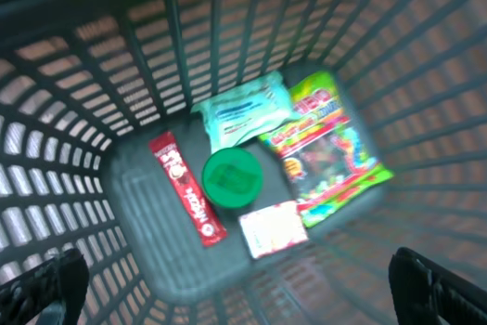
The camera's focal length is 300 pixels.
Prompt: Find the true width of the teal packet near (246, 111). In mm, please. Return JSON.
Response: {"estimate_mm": 71}

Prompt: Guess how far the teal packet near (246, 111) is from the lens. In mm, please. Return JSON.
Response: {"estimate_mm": 390}

